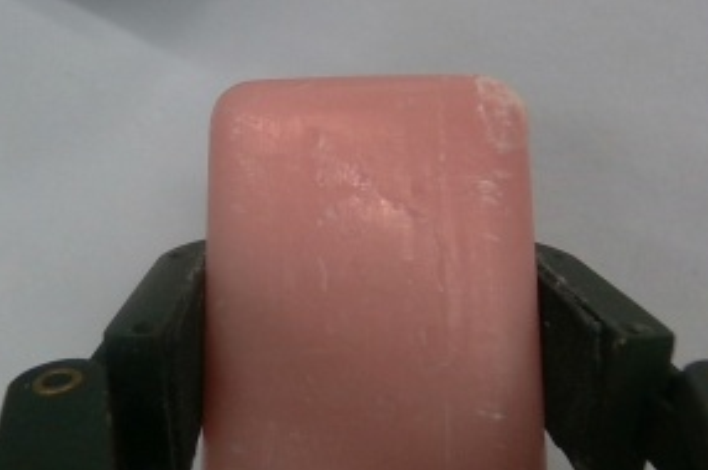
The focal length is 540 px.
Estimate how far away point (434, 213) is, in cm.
7.5
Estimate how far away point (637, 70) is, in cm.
13.5
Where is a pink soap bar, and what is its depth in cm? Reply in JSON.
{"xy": [372, 421], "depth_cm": 7.3}
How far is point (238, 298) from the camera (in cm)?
7.6
